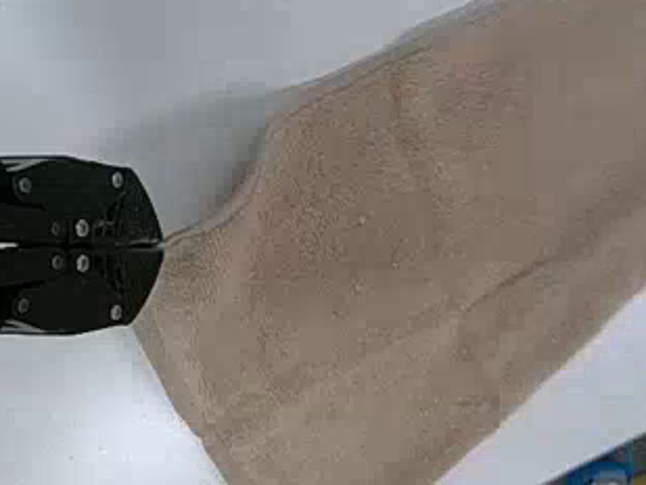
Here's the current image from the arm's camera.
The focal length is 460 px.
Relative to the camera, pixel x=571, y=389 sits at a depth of 0.373 m.
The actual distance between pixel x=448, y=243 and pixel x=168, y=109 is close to 0.185 m.
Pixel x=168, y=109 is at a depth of 0.229 m.
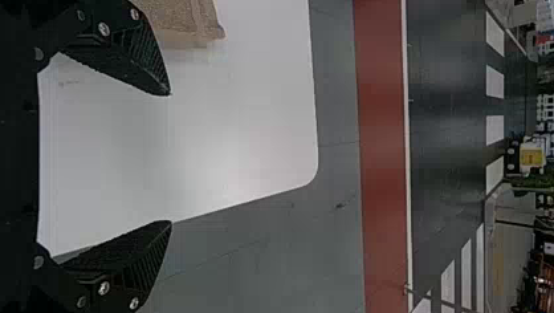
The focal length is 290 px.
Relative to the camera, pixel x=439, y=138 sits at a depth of 3.362 m.
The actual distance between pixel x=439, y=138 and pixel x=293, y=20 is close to 3.500 m.
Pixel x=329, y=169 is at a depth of 1.839 m.
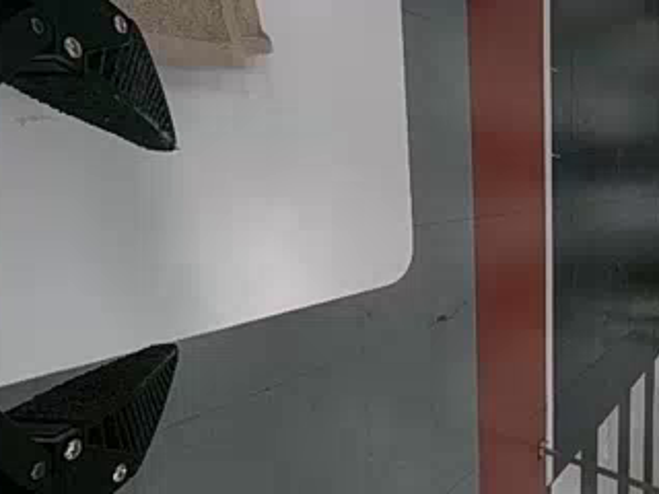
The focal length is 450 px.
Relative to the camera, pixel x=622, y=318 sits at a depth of 3.818 m.
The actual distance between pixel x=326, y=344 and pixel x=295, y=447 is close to 0.329 m.
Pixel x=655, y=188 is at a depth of 4.510 m.
